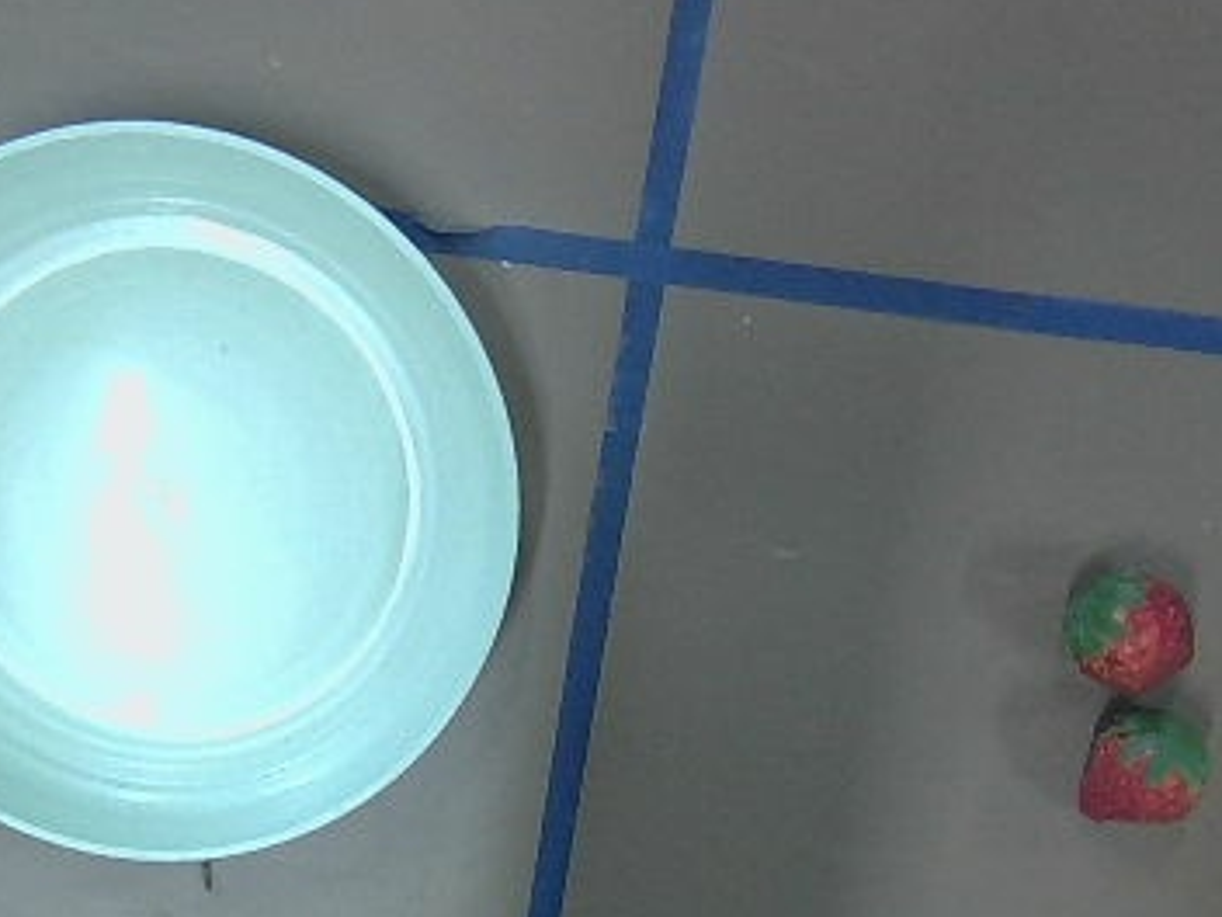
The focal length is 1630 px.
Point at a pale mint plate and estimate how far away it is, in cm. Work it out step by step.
Pixel: (151, 463)
Edge pixels: (151, 123), (151, 856)
Span in the image = 856 − 123 = 733 px
Physical span ≈ 19.5 cm
Depth = focal length × physical span ÷ span in the image = 1630 × 19.5 ÷ 733 = 43.4 cm
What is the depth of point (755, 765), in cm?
47.0
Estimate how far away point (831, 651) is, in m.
0.461
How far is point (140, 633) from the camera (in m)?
0.456
